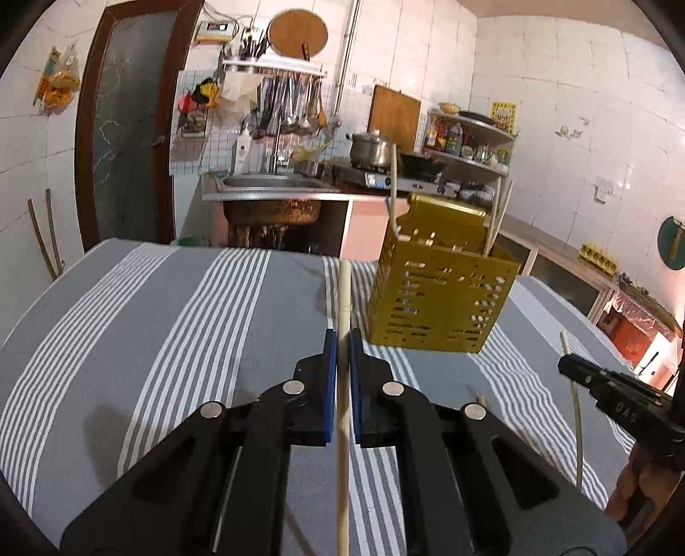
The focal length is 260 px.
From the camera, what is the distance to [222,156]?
1.258 m

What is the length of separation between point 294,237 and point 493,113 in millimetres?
1992

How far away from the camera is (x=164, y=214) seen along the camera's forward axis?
1237 millimetres

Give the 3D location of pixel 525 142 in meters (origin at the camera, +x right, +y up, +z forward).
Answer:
(1.455, 1.036, 1.541)

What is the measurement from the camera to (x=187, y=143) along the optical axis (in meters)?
1.122

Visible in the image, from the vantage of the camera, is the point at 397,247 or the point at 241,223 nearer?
the point at 397,247

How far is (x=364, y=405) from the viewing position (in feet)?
0.236

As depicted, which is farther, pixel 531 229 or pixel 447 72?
pixel 447 72

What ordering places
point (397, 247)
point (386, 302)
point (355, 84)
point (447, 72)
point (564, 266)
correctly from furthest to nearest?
point (447, 72), point (355, 84), point (564, 266), point (386, 302), point (397, 247)

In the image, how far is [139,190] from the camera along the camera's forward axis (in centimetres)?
110.2

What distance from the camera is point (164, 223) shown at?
1.261 metres

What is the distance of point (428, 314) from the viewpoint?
0.913ft

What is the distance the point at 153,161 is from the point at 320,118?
97.8 cm

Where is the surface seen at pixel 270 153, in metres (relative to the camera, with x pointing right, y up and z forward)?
(-0.401, 0.669, 1.345)

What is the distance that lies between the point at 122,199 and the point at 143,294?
1.325 meters

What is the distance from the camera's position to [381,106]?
1539mm

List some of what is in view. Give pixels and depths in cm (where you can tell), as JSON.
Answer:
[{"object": "yellow perforated utensil holder", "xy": [441, 294], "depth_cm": 26.7}, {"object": "sink", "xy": [269, 183]}, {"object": "grey striped cloth", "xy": [171, 324], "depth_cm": 25.3}, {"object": "pale wooden chopstick", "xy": [344, 299], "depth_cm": 14.1}]

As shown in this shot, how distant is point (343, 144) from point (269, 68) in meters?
0.686
